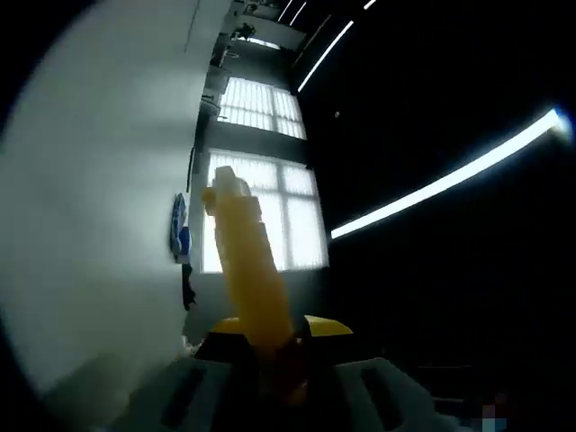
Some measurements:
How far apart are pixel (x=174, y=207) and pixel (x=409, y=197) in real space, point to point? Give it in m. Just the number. 1.46
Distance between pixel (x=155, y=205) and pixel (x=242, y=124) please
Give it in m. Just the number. 2.94
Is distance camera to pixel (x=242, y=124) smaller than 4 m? yes
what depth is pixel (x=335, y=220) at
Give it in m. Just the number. 2.91
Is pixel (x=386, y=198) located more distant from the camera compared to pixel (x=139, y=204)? yes
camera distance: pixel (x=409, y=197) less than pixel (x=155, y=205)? no
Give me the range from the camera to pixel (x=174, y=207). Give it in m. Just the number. 0.44
